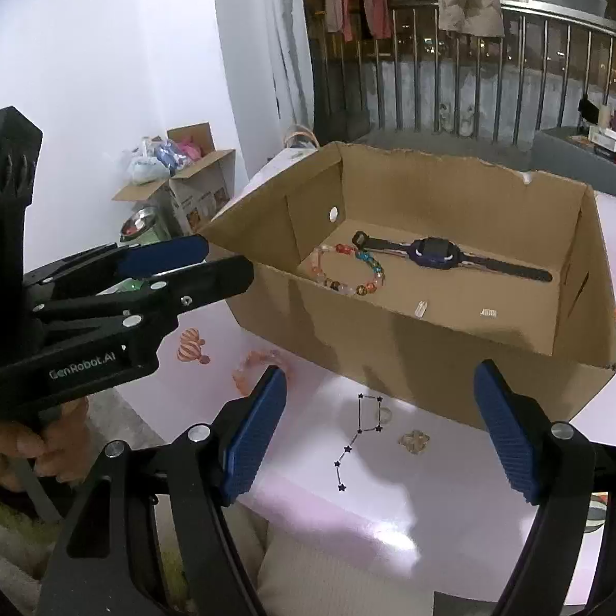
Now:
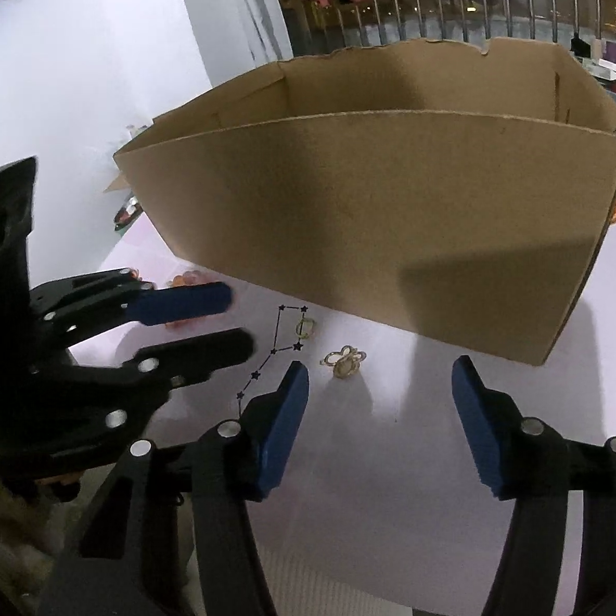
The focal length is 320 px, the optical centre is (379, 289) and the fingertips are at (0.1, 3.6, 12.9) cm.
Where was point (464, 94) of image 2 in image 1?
[504, 216]
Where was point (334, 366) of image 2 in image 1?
[408, 445]
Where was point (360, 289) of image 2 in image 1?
[422, 388]
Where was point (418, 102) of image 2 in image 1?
[465, 217]
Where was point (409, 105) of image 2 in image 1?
[458, 219]
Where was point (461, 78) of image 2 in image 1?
[502, 201]
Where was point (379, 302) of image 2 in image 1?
[437, 400]
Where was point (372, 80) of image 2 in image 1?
[425, 186]
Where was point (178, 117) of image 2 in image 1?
[254, 202]
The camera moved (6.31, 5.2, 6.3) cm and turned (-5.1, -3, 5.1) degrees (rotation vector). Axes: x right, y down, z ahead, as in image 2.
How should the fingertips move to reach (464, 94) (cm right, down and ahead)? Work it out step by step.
Match in image 1: (504, 216)
Lens distortion: too large to triangulate
Depth ~ 23.5 cm
Right of the camera ~ 7.5 cm
Down from the camera ~ -17.1 cm
From the fingertips = (right, down, depth) - fingertips = (7.5, -17.1, 23.5) - (0.1, 3.6, 12.9) = (7.4, -20.7, 10.6) cm
Would the fingertips close on that exact spot? no
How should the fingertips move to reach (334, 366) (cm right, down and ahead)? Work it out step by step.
Match in image 1: (408, 445)
Lens distortion: significant, but it mostly cancels in the depth
Corrected for the turn = (408, 445) rotated by (5.1, 3, -5.1) degrees = (436, 408)
Disparity in x = 436 - 334 = 102 px
Pixels from centre = 436 - 379 = 57 px
Depth = (focal length * move right - pixels from centre * move ahead) / disparity = (320 * 6.31 - 57 * 6.3) / 102 = (2019.2 - 359.1) / 102 = 1660.1 / 102 = 16.3 cm
Right of the camera ~ -2.3 cm
Down from the camera ~ 4.1 cm
From the fingertips = (right, down, depth) - fingertips = (-2.3, 4.1, 16.3) - (0.1, 3.6, 12.9) = (-2.4, 0.5, 3.4) cm
Would the fingertips close on that exact spot? no
